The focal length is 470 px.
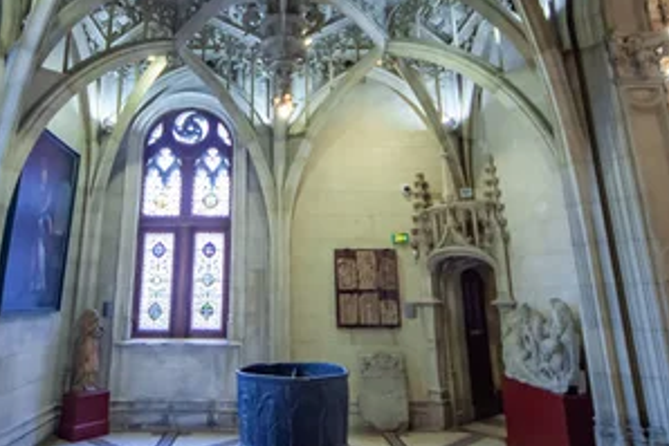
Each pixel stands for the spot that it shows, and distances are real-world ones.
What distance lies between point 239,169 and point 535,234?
13.9 ft

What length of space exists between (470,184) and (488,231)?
102 centimetres

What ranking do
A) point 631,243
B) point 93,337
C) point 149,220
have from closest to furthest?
1. point 631,243
2. point 93,337
3. point 149,220

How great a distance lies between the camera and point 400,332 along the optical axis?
7368 mm

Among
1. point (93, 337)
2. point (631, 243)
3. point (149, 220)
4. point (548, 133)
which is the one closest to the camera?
point (631, 243)

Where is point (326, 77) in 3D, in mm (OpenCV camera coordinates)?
(-202, -2298, 7076)

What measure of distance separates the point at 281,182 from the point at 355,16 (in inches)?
104

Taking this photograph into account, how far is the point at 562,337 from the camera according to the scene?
16.6 ft

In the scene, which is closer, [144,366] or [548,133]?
[548,133]

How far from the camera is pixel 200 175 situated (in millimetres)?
7499

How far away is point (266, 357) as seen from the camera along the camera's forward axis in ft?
22.7

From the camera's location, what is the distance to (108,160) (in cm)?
654

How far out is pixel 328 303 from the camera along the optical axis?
7.30 metres

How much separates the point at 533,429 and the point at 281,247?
3613 millimetres

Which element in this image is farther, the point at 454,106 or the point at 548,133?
the point at 454,106

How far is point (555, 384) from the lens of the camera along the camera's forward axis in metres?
5.11

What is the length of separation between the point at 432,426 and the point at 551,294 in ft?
9.13

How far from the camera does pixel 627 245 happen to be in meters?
4.10

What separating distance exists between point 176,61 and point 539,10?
15.2ft

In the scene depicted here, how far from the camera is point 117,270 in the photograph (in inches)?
268

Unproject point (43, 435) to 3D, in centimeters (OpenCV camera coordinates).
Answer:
(-366, 260, 569)

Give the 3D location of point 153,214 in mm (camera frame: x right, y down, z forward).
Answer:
(-2993, -185, 7254)

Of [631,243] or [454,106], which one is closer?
[631,243]
